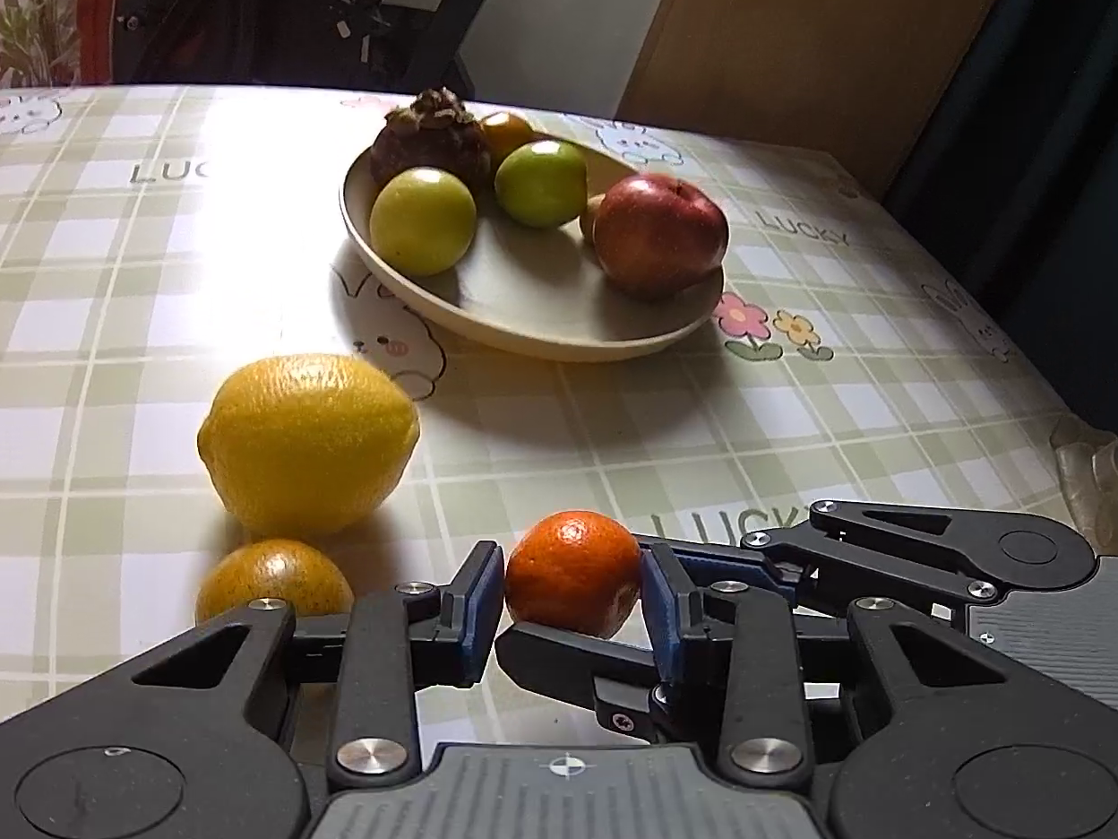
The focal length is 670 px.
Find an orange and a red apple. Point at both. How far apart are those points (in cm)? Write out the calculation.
Orange: pixel (574, 573), depth ≈ 14.4 cm
Red apple: pixel (659, 233), depth ≈ 29.4 cm
Difference across the image ≈ 12.0 cm
Depth difference = 29.4 − 14.4 = 15.0 cm
Distance = √(difference across the image² + depth difference²) = √(12.0² + 15.0²) = 19.2 cm
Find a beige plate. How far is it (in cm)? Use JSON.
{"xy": [529, 289], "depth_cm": 31.5}
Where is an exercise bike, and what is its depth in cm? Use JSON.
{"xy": [196, 11], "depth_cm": 88.0}
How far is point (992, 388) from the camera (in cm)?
41.1
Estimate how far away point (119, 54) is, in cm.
90.9
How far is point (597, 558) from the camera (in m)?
0.15
